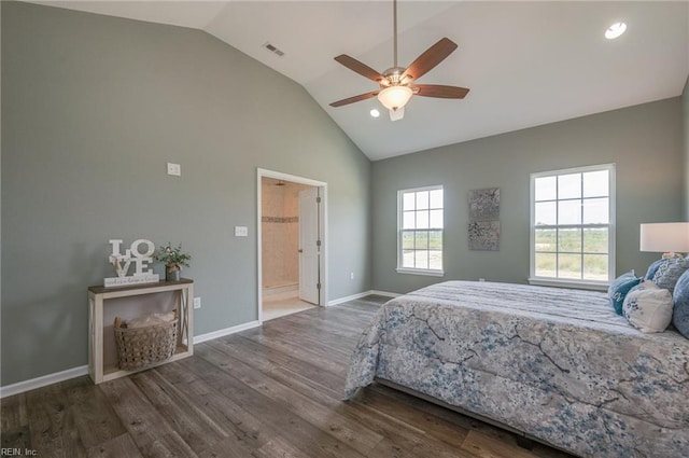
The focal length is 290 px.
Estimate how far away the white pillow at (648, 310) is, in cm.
152.0
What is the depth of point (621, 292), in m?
1.904
